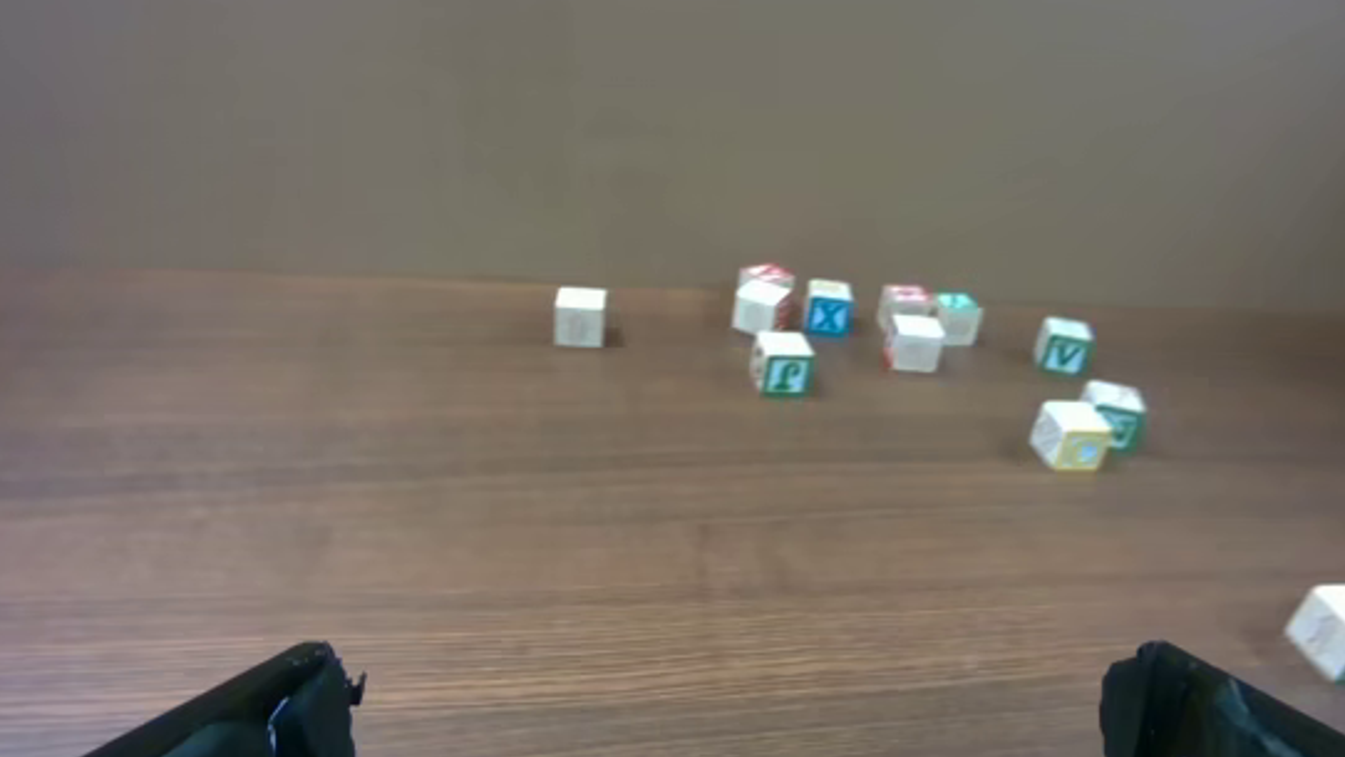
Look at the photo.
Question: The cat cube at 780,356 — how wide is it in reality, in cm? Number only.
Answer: 4

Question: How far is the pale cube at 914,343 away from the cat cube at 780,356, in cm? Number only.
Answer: 11

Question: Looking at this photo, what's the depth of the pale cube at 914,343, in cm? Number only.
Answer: 54

